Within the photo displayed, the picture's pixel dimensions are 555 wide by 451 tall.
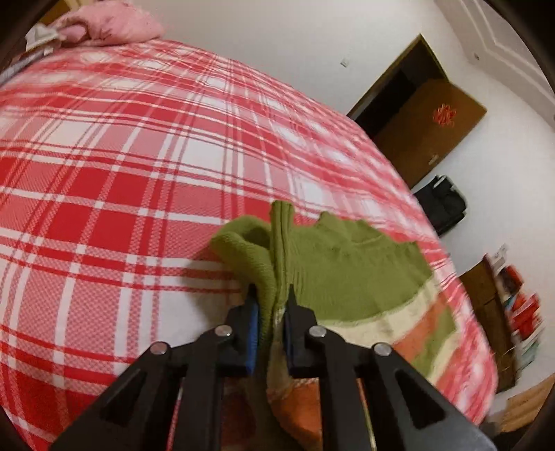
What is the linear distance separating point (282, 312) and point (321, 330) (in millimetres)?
25

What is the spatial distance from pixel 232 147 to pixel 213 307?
0.616ft

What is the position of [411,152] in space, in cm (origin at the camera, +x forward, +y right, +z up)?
(203.1, 172.1, 102.7)

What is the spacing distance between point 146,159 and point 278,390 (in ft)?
0.66

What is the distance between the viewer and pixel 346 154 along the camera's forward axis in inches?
20.55

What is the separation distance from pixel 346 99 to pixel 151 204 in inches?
93.42

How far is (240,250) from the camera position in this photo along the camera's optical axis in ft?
0.37

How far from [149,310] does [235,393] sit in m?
0.07

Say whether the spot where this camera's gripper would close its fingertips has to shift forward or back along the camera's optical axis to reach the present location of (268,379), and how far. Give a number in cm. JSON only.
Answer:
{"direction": "back", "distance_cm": 4.6}

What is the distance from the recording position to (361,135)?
0.98 meters

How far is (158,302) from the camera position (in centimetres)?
10.9

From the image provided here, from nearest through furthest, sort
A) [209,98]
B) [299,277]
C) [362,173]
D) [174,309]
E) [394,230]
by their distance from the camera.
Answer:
[174,309], [299,277], [209,98], [394,230], [362,173]

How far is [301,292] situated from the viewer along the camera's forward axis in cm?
15.1

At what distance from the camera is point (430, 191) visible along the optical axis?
1825mm

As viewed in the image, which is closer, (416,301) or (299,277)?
(299,277)

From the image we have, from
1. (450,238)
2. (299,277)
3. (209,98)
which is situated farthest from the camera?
(450,238)

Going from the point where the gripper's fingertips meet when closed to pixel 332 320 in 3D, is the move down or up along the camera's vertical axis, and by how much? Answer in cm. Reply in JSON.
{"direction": "down", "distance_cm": 3.0}

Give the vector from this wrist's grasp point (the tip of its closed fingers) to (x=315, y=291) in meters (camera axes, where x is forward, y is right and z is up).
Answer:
(0.030, 0.035, -0.008)

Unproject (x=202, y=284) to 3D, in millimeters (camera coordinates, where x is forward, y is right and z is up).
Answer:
(132, -45, -31)

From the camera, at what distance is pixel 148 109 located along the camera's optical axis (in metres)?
0.20

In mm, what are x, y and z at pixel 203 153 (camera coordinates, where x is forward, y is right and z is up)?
(204, -71, 88)

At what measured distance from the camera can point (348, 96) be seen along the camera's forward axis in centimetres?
178.0

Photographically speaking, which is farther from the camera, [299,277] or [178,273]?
[299,277]

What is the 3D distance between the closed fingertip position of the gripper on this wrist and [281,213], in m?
0.05

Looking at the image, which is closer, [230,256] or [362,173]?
[230,256]

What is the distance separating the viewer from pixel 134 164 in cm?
15.1

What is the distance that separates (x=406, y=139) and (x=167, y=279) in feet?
9.63
